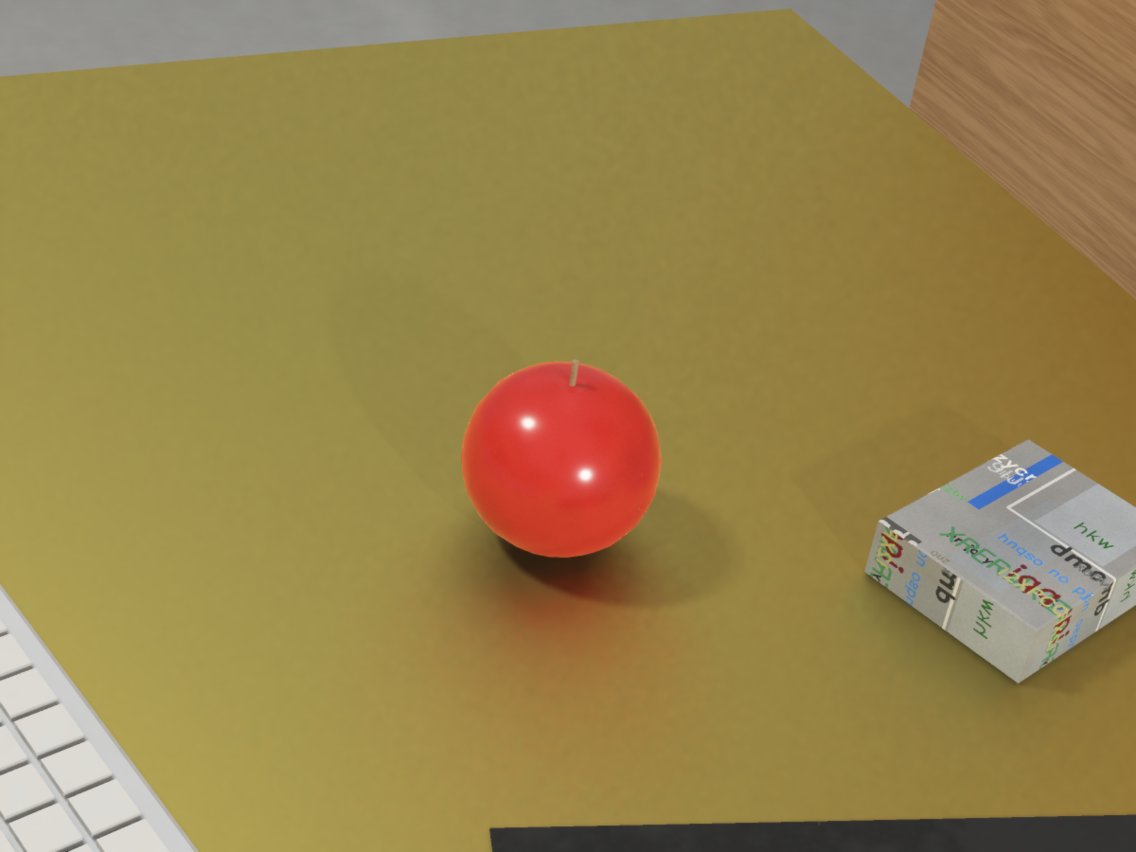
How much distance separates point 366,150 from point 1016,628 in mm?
437

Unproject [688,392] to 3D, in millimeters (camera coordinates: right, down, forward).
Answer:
(52, -15, 830)

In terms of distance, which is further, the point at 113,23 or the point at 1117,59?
the point at 113,23

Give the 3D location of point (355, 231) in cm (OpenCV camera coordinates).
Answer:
(-10.0, -9.2, 90.6)

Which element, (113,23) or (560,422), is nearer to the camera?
(560,422)

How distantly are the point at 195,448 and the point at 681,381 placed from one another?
214 millimetres

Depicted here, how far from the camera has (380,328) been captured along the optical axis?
2.761 ft

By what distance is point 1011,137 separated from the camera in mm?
1195

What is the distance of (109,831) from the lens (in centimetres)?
57.9

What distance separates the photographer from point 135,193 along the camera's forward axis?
91.0cm

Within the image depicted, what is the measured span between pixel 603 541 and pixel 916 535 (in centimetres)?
12.0

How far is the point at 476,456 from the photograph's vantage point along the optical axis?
0.70 metres

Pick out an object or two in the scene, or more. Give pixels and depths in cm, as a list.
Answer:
- box (1013, 558): 71.9 cm

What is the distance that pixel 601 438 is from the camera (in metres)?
0.69

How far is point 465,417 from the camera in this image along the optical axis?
0.80m

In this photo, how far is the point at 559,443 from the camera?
68.6 centimetres

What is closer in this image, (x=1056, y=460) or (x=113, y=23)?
(x=1056, y=460)

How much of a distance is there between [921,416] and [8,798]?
0.43 metres
